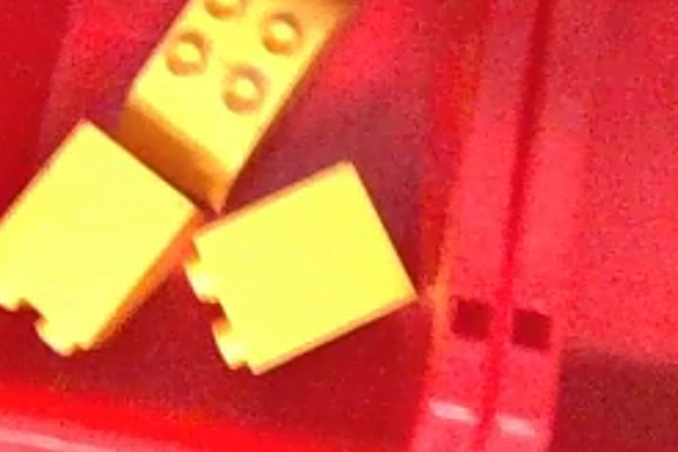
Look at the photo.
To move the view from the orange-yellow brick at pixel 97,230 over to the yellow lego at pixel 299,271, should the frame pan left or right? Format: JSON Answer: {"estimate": "right"}
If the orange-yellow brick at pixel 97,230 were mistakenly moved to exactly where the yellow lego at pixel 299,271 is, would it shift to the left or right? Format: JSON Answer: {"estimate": "right"}
